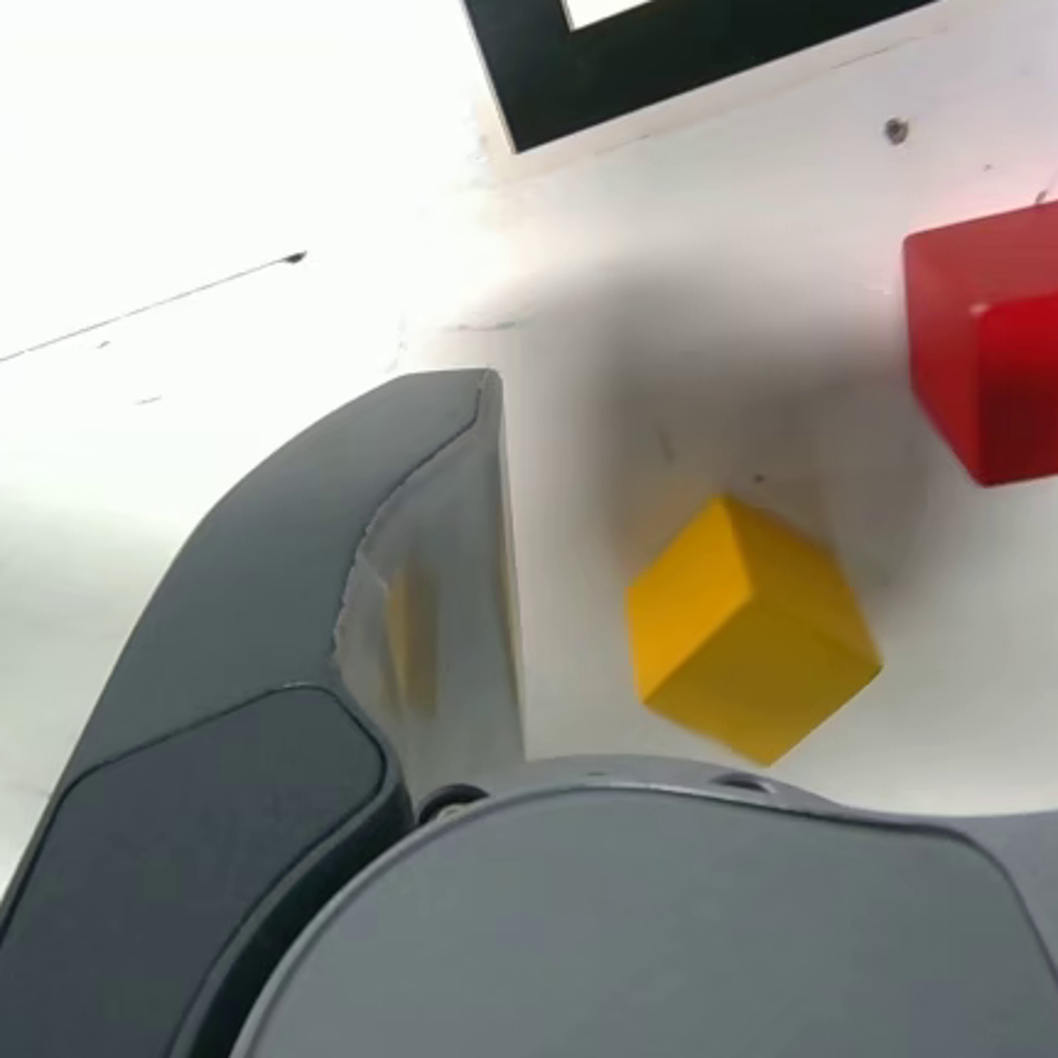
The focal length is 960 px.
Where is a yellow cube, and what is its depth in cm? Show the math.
Location: (745, 617)
Edges: (663, 555), (826, 718)
Apparent span = sqrt((826 - 663)^2 + (718 - 555)^2) = 231 px
Real span ≈ 5.4 cm
Distance = focal length * real span / apparent span = 960 * 5.4 / 231 = 22.4 cm
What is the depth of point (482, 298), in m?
0.212
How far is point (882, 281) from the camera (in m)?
0.207
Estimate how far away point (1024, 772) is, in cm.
28.6
